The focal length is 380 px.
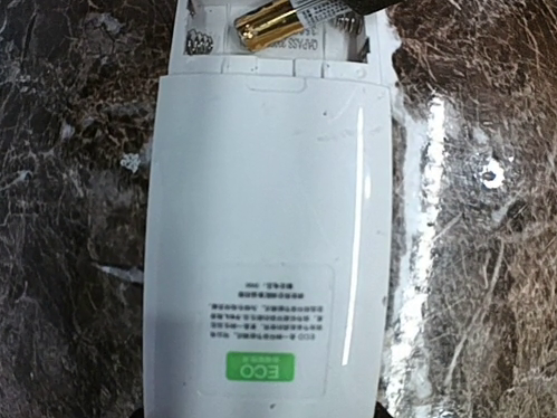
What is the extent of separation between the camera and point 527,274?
9.6 cm

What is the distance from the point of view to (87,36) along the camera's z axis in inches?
4.07

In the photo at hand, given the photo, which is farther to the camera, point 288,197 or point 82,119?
point 82,119

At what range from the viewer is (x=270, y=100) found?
83 millimetres

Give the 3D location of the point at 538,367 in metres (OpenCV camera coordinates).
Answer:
(0.083, 0.048, 0.094)

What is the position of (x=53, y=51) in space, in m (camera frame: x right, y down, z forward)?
(-0.073, -0.053, 0.104)

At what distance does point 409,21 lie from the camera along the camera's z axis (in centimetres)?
10.1

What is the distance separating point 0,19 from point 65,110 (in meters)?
0.057

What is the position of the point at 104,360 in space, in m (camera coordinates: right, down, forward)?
(-0.050, 0.044, 0.097)

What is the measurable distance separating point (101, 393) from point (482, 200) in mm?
124

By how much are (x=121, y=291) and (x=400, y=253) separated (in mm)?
77

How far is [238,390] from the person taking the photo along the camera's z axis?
3.04 inches

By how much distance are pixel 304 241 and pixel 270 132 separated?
2.5cm

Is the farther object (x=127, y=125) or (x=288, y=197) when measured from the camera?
(x=127, y=125)

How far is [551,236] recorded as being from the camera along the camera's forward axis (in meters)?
0.097

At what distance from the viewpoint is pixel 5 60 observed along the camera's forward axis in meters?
0.104

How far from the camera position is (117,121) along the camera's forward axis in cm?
10.1

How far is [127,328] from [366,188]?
2.89 inches

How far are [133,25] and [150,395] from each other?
104 mm

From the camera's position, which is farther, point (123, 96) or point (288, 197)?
point (123, 96)

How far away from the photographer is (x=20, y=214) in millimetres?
100
